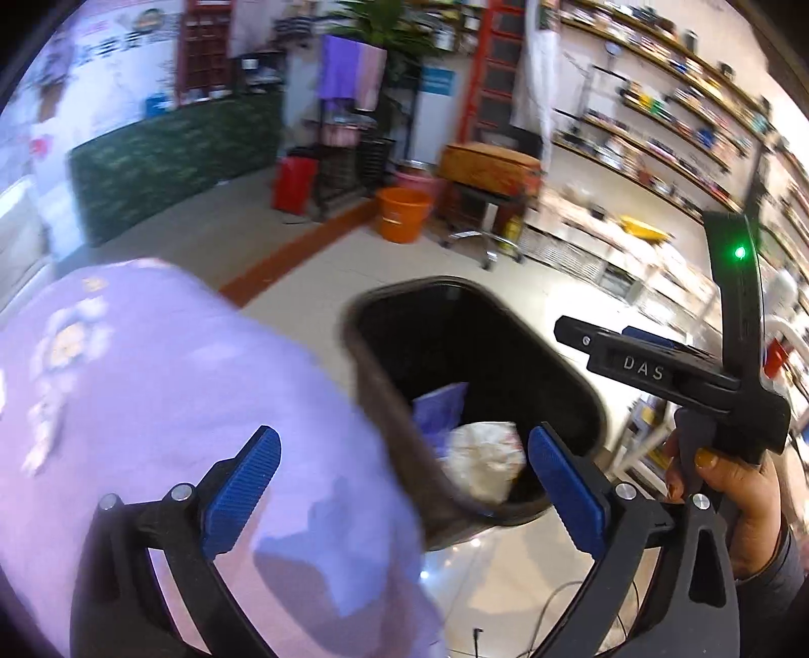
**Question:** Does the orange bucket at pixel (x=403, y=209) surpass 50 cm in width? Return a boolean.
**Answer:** False

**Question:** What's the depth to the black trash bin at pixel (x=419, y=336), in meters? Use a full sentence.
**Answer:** The camera is separated from the black trash bin at pixel (x=419, y=336) by 0.433 m.

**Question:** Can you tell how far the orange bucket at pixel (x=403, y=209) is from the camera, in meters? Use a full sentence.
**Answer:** The estimated depth of the orange bucket at pixel (x=403, y=209) from the camera is 1.528 m.

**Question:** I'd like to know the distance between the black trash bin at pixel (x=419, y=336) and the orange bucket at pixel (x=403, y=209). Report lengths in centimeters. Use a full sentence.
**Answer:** The real-world distance between the black trash bin at pixel (x=419, y=336) and the orange bucket at pixel (x=403, y=209) is approximately 129.0 cm.

